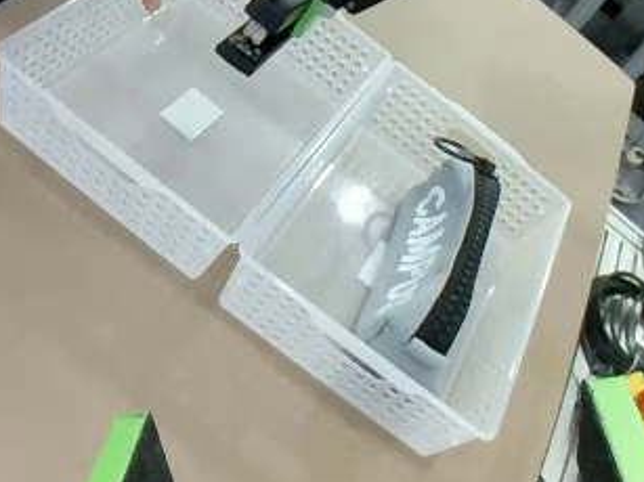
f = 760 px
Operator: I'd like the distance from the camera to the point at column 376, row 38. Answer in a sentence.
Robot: Looking through the camera, the point at column 376, row 38 is about 0.811 meters away.
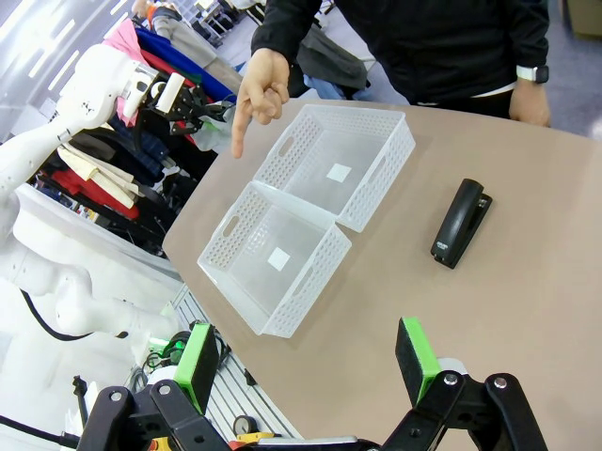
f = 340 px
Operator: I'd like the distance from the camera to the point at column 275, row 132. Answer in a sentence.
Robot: Looking through the camera, the point at column 275, row 132 is about 0.922 meters away.
